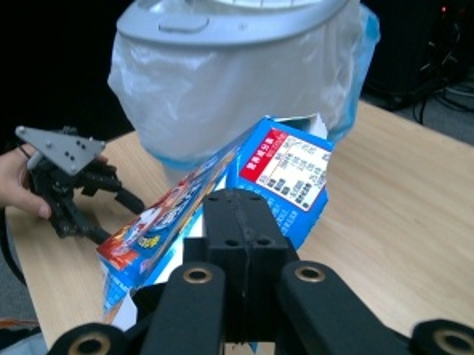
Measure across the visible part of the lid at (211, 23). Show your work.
Physical size ≈ 17.0 cm
Endpoints: (117, 23), (322, 23)
Apparent size = 322 − 117 = 205 px
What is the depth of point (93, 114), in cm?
163.8
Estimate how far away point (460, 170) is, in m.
0.46
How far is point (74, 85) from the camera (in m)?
1.52
